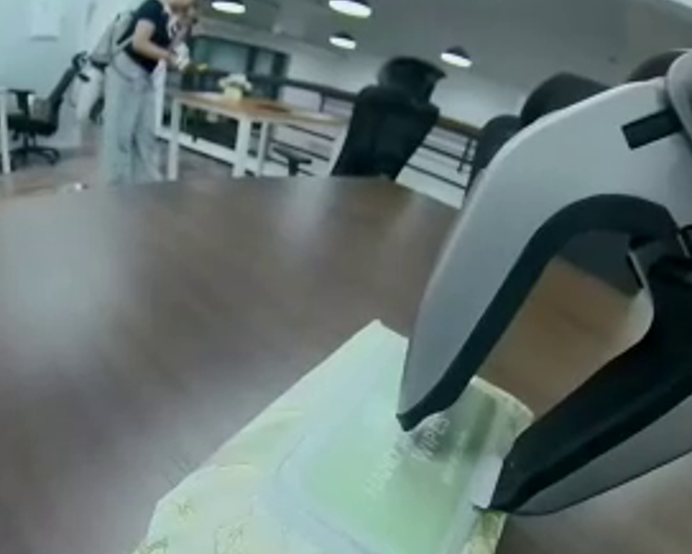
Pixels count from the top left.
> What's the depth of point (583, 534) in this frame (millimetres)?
170 millimetres
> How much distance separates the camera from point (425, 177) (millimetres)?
3061 millimetres
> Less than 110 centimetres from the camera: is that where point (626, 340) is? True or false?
True
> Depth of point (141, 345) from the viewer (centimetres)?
23.6 centimetres
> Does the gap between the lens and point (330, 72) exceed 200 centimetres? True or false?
True
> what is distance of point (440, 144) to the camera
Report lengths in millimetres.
3013 millimetres
